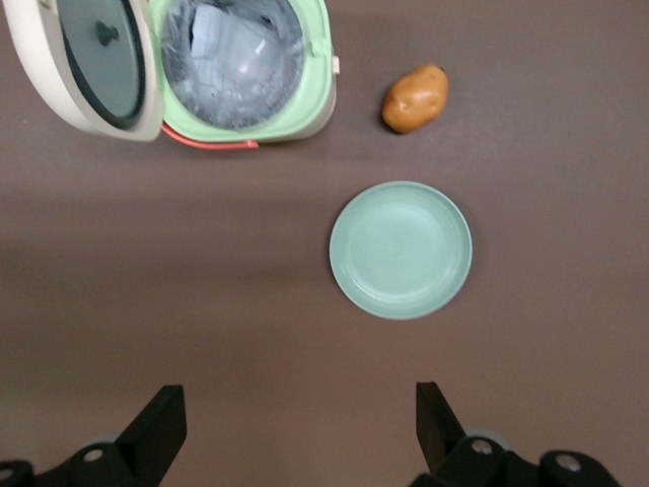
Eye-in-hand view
the spot at (240, 464) distance from lens:
0.673 m
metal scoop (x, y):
not visible
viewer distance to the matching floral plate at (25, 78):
not visible
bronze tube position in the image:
not in the image
proximity winner the grey inner pot at (236, 56) vs the spot at (428, 150):
the grey inner pot at (236, 56)
the spot at (309, 211) / the spot at (329, 371) distance:
0.258 m
